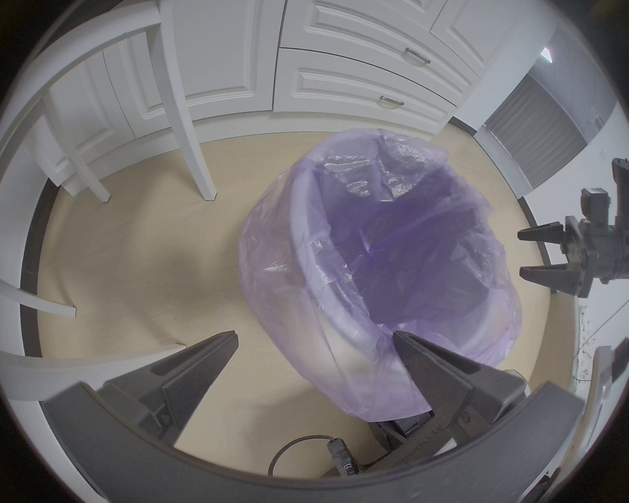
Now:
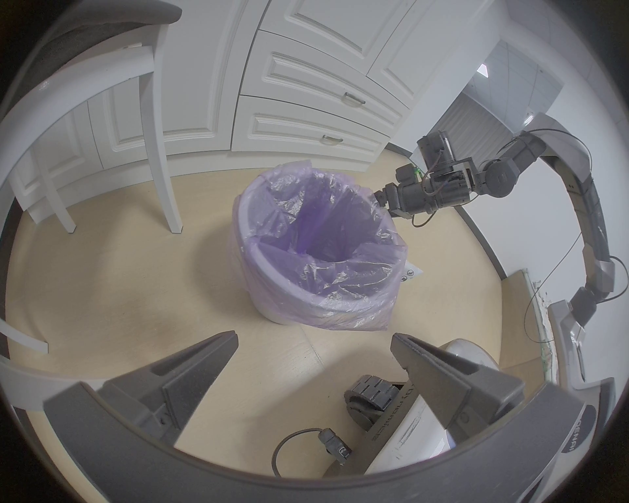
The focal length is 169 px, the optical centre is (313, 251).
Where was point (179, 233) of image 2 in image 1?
[212, 200]
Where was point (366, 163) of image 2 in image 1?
[428, 135]
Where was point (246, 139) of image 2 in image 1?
[291, 98]
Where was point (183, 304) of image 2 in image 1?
[209, 277]
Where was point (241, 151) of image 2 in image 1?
[285, 112]
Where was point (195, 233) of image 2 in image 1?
[230, 200]
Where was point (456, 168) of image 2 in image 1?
moved
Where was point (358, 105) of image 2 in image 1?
[422, 64]
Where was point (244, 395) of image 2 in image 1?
[259, 381]
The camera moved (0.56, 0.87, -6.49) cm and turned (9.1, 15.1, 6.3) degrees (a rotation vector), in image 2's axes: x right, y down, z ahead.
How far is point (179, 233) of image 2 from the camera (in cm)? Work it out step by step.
In image 1: (212, 200)
Lens distortion: too large to triangulate
Depth ≈ 35.2 cm
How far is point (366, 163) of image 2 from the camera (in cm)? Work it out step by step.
In image 1: (428, 135)
Lens distortion: too large to triangulate
Depth ≈ 88.8 cm
